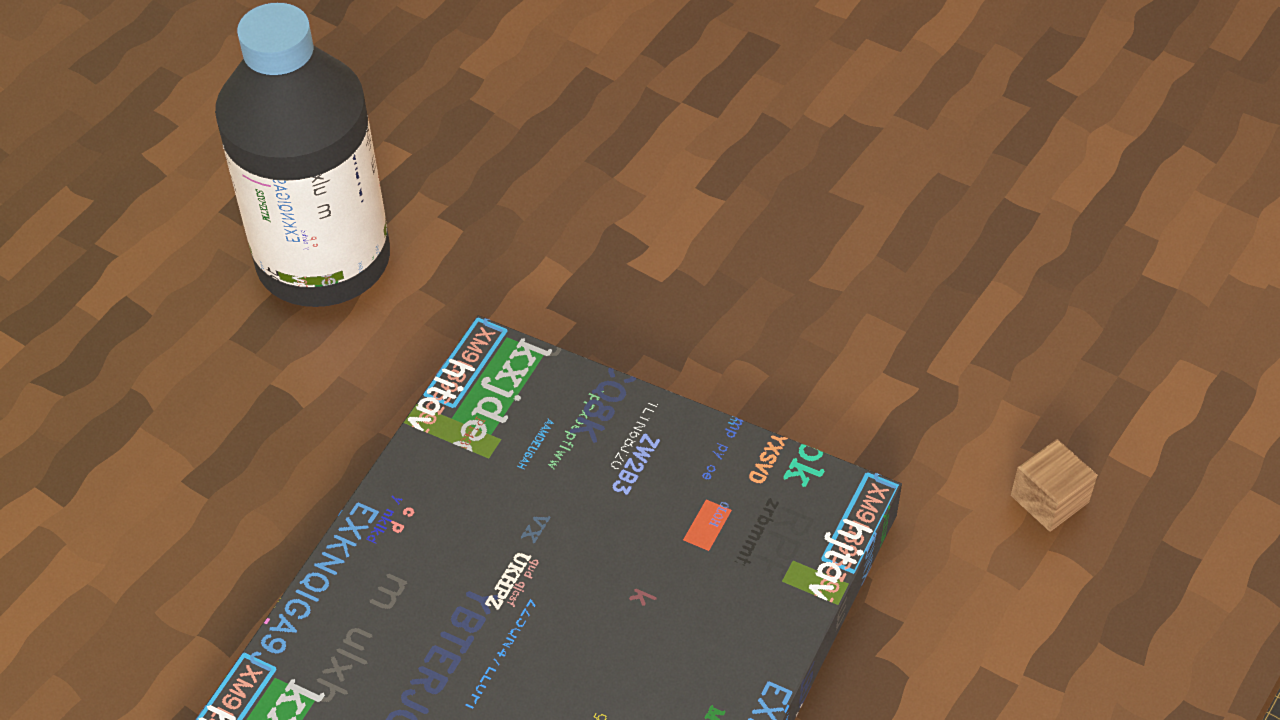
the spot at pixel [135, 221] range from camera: 0.969 metres
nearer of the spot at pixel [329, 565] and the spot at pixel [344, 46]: The spot at pixel [329, 565]
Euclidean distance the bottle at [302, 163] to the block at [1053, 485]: 0.349 metres
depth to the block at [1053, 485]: 0.842 metres
